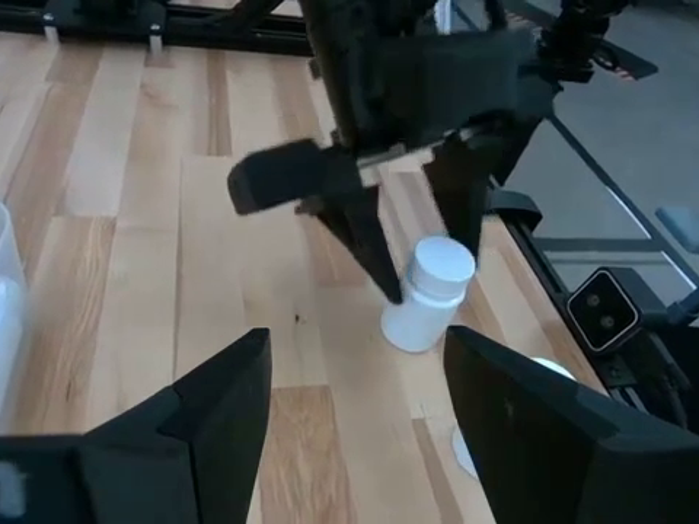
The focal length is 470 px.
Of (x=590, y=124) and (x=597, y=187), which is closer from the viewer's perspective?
(x=597, y=187)

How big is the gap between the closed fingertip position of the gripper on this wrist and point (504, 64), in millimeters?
156

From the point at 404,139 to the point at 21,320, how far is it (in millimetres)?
224

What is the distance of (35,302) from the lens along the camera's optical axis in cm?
27.3

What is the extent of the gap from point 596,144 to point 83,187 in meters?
2.655

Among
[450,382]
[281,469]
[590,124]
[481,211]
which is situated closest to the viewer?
[450,382]

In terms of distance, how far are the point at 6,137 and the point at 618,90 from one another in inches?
137.57

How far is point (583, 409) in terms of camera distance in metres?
0.067

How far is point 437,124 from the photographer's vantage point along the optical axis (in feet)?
0.688

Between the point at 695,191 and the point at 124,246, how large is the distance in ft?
8.996

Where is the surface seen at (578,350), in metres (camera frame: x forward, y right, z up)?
(0.339, 0.160, -0.062)

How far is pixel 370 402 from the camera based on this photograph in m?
0.276

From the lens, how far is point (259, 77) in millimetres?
522

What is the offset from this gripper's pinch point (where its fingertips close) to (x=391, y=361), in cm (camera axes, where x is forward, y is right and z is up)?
(18.9, 2.2, -4.3)

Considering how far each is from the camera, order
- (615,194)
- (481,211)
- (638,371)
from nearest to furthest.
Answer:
(481,211), (638,371), (615,194)

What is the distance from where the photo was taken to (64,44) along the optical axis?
19.32 inches

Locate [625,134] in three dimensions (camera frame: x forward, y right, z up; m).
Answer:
(2.647, 1.497, 0.693)

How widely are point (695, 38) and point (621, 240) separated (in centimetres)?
345.9

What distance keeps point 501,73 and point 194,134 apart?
0.303 meters

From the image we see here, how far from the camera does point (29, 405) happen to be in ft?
0.761

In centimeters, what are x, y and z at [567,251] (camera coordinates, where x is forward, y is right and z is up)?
(184.3, 82.6, 4.1)

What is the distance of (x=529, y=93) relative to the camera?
0.879ft

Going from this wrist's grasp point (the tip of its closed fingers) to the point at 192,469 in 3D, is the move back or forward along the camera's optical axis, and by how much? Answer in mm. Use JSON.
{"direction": "back", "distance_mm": 51}

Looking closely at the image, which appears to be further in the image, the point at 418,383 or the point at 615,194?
the point at 615,194

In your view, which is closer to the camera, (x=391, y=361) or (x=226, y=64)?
(x=391, y=361)

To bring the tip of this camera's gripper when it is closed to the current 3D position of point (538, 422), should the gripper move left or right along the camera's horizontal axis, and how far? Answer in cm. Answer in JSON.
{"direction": "right", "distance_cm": 2.4}

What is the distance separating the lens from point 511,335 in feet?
1.101
